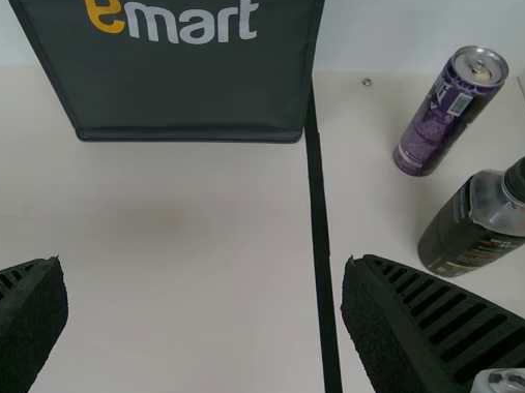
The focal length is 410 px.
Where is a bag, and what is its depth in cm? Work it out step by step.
Position in the image: (182, 92)
Endpoints: (44, 68), (311, 68)
Span in pixels = 311 - 44 = 267 px
Physical span: about 27.8 cm
Depth = focal length * physical span / span in pixels = 410 * 27.8 / 267 = 42.7 cm
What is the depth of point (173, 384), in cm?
40.6
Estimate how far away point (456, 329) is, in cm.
8.2
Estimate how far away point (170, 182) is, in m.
0.51
